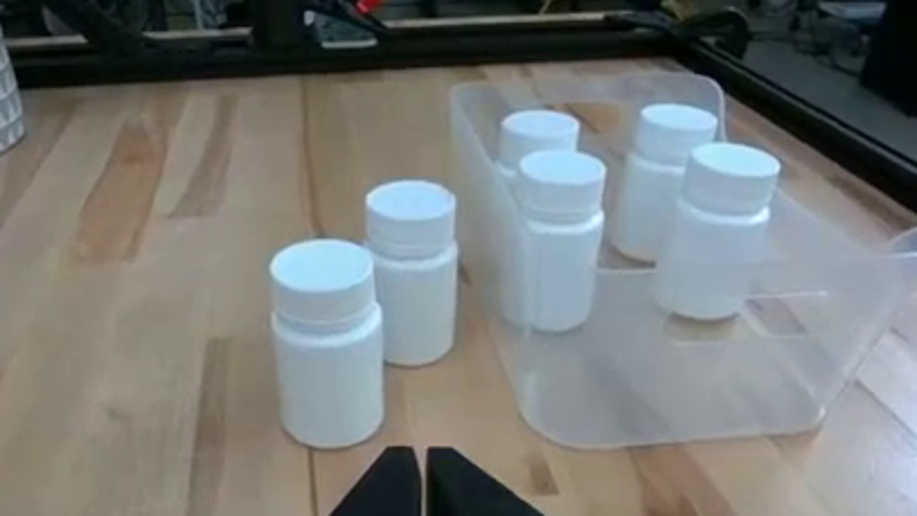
Q: Rotating the picture 90 degrees counterclockwise, which would sit farther left, the round cap at pixel [733, 172] or the outer bottle at pixel [327, 321]?
A: the round cap
Q: Bucketing x into two bins where bin 0 is the right half, which does the round cap at pixel [733, 172] fall in, column 0 or column 1?
A: column 0
Q: In this frame rotated by 180 degrees, is the outer bottle at pixel [327, 321] to the left or right of the round cap at pixel [733, 172]?
A: right
